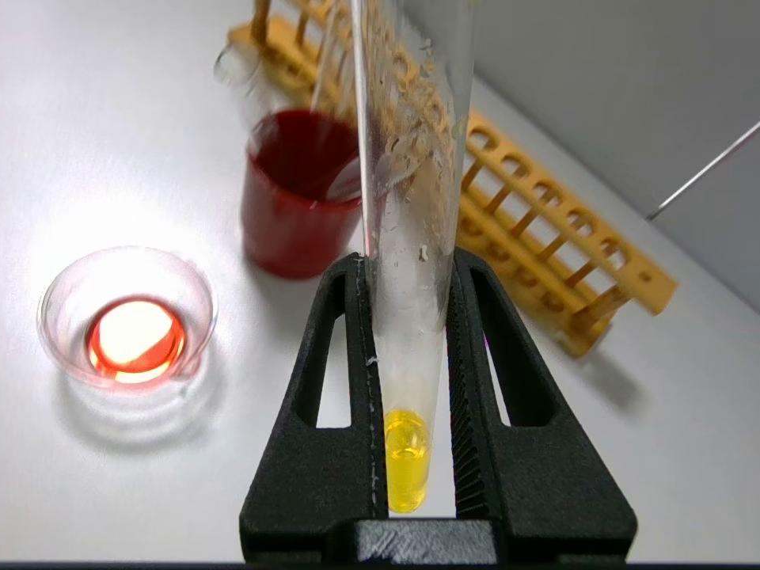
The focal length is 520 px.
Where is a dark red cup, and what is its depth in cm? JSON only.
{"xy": [302, 147], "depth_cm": 32.9}
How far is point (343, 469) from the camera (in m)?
0.08
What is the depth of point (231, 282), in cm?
34.6
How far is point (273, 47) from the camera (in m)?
0.46
